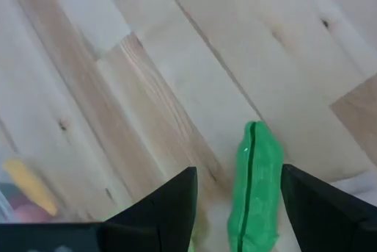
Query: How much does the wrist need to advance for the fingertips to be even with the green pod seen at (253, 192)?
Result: 2.9 cm.
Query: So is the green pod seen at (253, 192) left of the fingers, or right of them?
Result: Right.
